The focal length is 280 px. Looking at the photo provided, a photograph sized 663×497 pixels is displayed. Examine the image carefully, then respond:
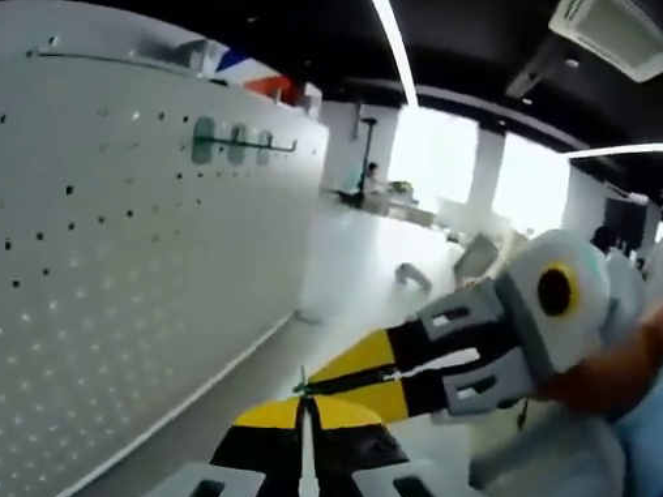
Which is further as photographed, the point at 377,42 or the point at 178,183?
the point at 377,42

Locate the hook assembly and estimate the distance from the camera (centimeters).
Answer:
[304, 386], 12.8 centimeters

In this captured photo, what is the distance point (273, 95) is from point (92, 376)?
441.2cm

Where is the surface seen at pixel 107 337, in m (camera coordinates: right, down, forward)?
(-0.185, 0.072, 0.167)

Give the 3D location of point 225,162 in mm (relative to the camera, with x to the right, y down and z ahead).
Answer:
(-107, -90, 261)

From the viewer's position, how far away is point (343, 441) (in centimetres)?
6.5

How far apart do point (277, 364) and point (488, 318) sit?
347 mm

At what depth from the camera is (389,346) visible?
5.36 inches

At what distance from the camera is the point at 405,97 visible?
4809 mm

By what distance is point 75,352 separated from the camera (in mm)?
134

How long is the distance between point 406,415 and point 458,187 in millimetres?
5652

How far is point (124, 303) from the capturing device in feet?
0.596

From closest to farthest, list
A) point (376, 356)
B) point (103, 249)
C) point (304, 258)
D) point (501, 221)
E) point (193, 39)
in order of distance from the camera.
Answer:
point (376, 356)
point (103, 249)
point (304, 258)
point (193, 39)
point (501, 221)

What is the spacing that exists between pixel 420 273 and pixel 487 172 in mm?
5177

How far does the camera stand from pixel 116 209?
15.9 centimetres

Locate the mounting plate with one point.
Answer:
[77, 275]

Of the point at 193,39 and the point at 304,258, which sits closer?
the point at 304,258

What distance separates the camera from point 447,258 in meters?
1.225

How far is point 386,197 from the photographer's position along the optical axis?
3448 millimetres
